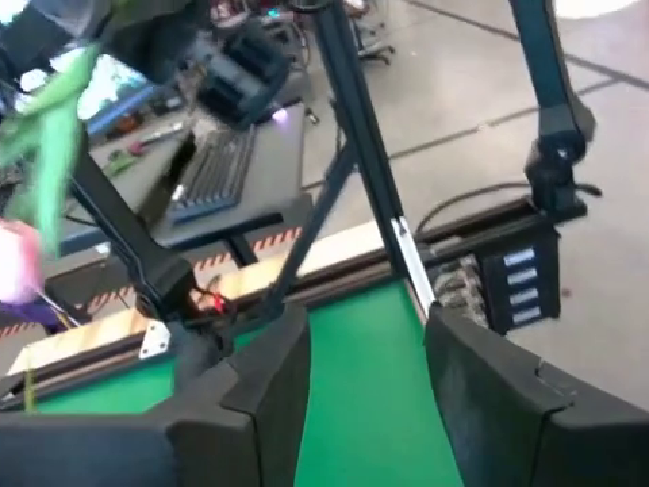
[request] Estimate how far from the lens the point at (317,275) is. [m] No need to be exact.
[reply] 0.7 m
[request] So how far away from us is the point at (569,353) in this picture? [m] No need to be exact.
[reply] 1.4 m
[request] Is it more than 1.1 m from the camera to the point at (453,160)? Return a boolean.
[reply] true
[request] Measure the point at (569,353) to the point at (152,71), straight line. [m] No need to be exact.
[reply] 1.5 m
[request] Is distance camera to the point at (152,71) smaller than 0.1 m? Return a boolean.
[reply] false
[request] what's the real distance the point at (448,129) to the point at (503,376)
[m] No need to be exact.
[reply] 3.0 m
[request] What depth would a depth sensor at the camera report for the point at (448,129)? [m] No need to be exact.
[reply] 2.8 m
[request] For this image, determine the depth of the point at (95,287). [m] No need to be exact.
[reply] 2.6 m
